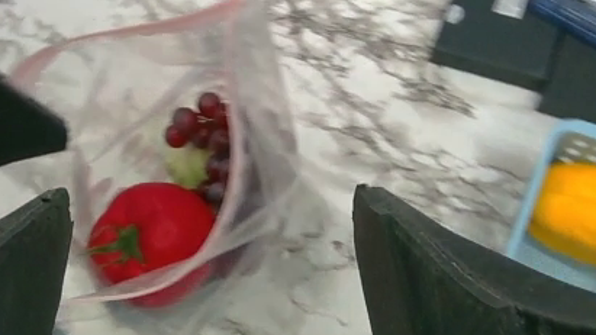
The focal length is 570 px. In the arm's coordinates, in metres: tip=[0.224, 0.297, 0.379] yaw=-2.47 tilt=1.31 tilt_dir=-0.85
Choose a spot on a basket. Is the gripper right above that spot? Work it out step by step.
Basket: at (585, 142)
Where the gripper would land: (317, 333)
Offset right in the image: about 0.212 m
Offset up in the image: about 0.120 m
Image right, in the arm's axes = (cos(yaw), sin(yaw)) = (cos(-2.47), sin(-2.47)) = (-0.783, -0.622)
Image up, in the arm's axes = (-sin(yaw), cos(yaw)) = (0.622, -0.783)
Move = offset right * image right + offset up * image up = 0.212 * (-0.783, -0.622) + 0.120 * (0.622, -0.783) = (-0.091, -0.226) m
New position = tip + move = (0.224, 0.297) + (-0.091, -0.226) = (0.133, 0.071) m
Length of the move = sqrt((-0.091)^2 + (-0.226)^2) = 0.244 m
Lined up (within 0.02 m)? 0.244 >= 0.02, so no
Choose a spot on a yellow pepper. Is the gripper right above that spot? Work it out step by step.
Yellow pepper: at (595, 212)
Where the gripper would land: (317, 333)
Offset right in the image: about 0.208 m
Offset up in the image: about 0.069 m
Image right, in the arm's axes = (cos(yaw), sin(yaw)) = (cos(-2.47), sin(-2.47)) = (-0.783, -0.622)
Image up, in the arm's axes = (-sin(yaw), cos(yaw)) = (0.622, -0.783)
Move = offset right * image right + offset up * image up = 0.208 * (-0.783, -0.622) + 0.069 * (0.622, -0.783) = (-0.120, -0.183) m
New position = tip + move = (0.224, 0.297) + (-0.120, -0.183) = (0.104, 0.114) m
Length of the move = sqrt((-0.120)^2 + (-0.183)^2) = 0.219 m
Lined up (within 0.02 m)? 0.219 >= 0.02, so no
